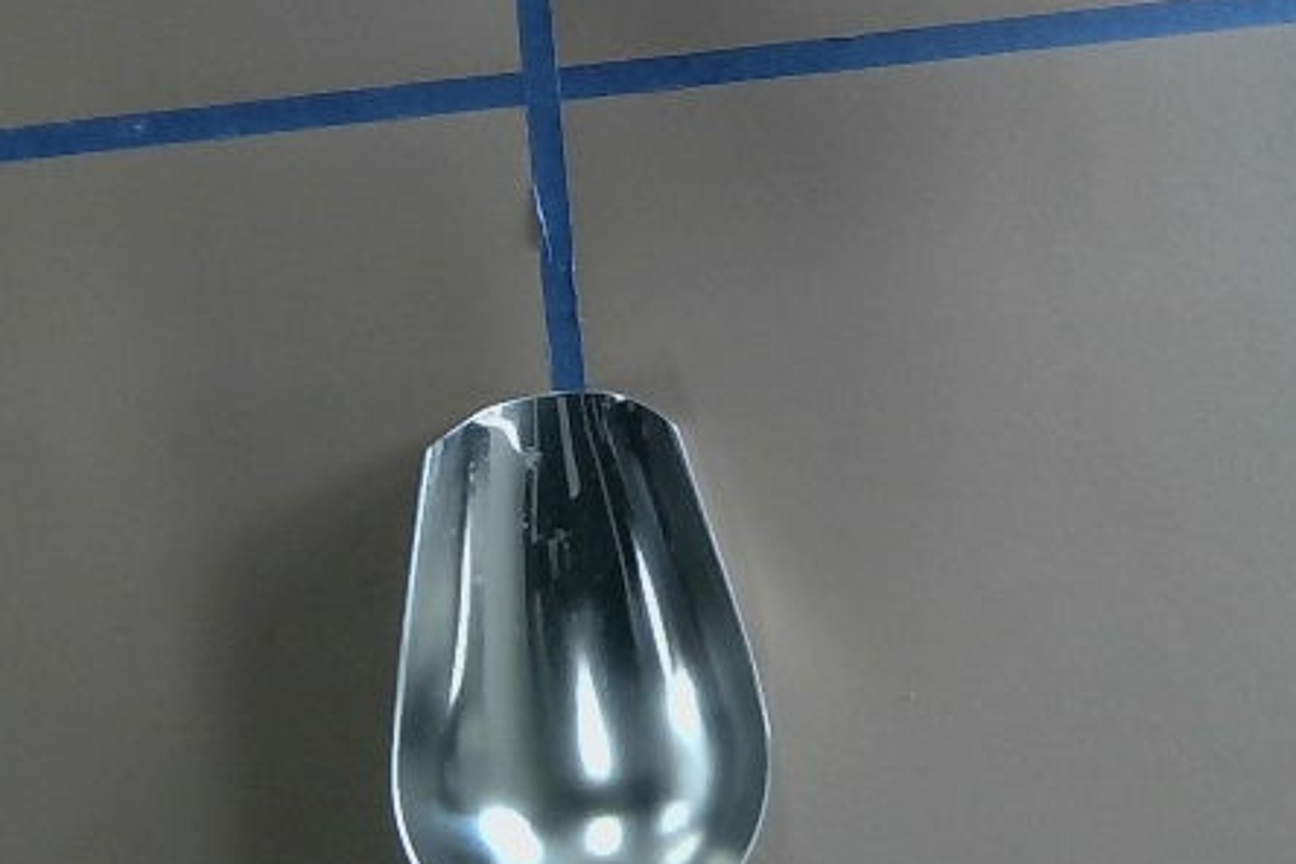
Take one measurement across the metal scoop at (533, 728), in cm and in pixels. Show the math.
Physical size ~ 9.5 cm
Edge pixels: (398, 728), (766, 728)
Size in the image = 766 - 398 = 368 px
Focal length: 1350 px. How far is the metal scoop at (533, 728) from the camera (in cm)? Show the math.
Distance = focal length * physical size / size in the image = 1350 * 9.5 / 368 = 34.9 cm
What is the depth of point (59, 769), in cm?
38.9
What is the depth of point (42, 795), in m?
0.39
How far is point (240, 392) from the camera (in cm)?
39.1
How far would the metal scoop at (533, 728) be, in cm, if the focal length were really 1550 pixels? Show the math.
Distance = focal length * physical size / size in the image = 1550 * 9.5 / 368 = 40.0 cm
